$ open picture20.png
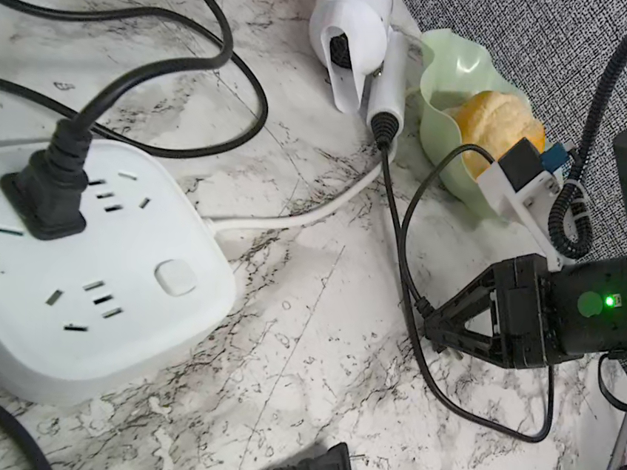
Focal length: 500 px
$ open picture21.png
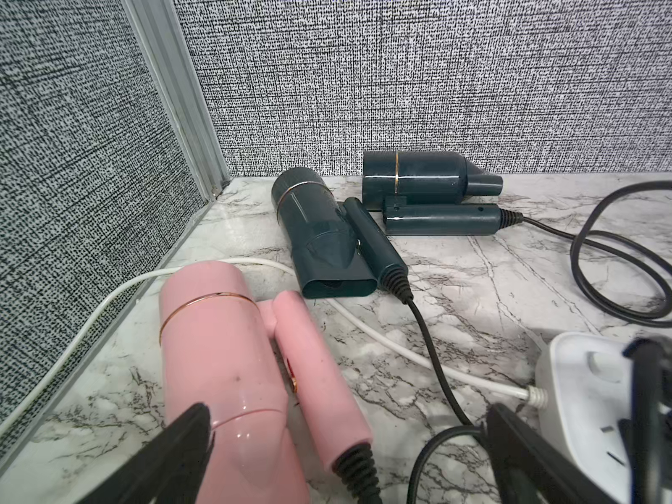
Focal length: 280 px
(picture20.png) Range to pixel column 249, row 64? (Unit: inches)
15.9 inches

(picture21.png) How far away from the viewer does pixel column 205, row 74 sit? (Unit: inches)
17.0 inches

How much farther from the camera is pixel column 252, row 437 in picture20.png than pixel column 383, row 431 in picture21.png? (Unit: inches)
3.1 inches

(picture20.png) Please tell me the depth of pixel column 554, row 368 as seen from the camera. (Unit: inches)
17.3 inches

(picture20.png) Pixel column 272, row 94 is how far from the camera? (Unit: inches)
15.7 inches

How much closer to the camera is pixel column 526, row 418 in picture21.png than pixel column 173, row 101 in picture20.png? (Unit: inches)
6.5 inches

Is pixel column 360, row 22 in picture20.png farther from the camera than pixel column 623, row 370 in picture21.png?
Yes

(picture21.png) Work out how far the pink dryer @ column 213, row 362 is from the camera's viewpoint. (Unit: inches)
6.4 inches

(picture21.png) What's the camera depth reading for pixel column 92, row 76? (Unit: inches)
13.0 inches

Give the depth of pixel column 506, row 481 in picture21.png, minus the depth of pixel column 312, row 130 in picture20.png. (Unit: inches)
-13.4 inches

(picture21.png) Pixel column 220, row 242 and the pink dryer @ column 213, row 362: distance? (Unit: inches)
8.6 inches

